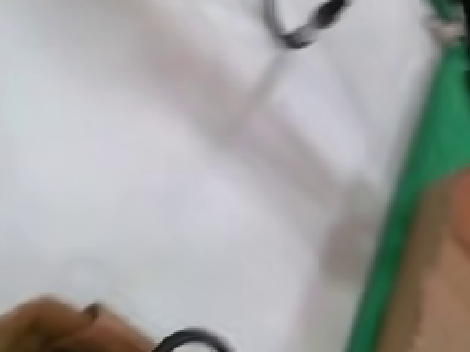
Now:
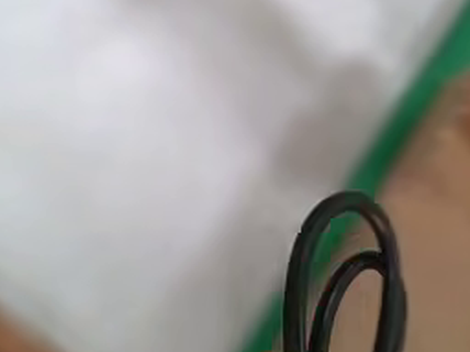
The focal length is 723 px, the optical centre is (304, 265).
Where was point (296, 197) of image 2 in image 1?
[343, 288]
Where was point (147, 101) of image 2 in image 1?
[238, 225]
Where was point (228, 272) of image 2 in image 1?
[311, 349]
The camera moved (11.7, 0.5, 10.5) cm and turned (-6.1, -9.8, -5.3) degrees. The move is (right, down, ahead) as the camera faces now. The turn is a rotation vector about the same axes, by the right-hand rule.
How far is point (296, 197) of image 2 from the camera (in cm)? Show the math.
In image 1: (343, 288)
Lens distortion: small
Corrected for the turn = (343, 288) rotated by (6.1, 9.8, 5.3) degrees = (471, 220)
Shift in x = 471 − 296 = 175 px
Pixels from centre = 471 − 304 = 167 px
Depth = (focal length × move right − pixels from centre × move ahead) ÷ shift = (723 × 11.7 − 167 × 10.5) ÷ 175 = (8459.1 − 1753.5) ÷ 175 = 6705.6 ÷ 175 = 38.3 cm
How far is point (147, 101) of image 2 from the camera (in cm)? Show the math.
In image 1: (238, 225)
Lens distortion: small
Corrected for the turn = (238, 225) rotated by (6.1, 9.8, 5.3) degrees = (369, 147)
Shift in x = 369 − 147 = 222 px
Pixels from centre = 369 − 304 = 65 px
Depth = (focal length × move right − pixels from centre × move ahead) ÷ shift = (723 × 11.7 − 65 × 10.5) ÷ 222 = (8459.1 − 682.5) ÷ 222 = 7776.6 ÷ 222 = 35.0 cm
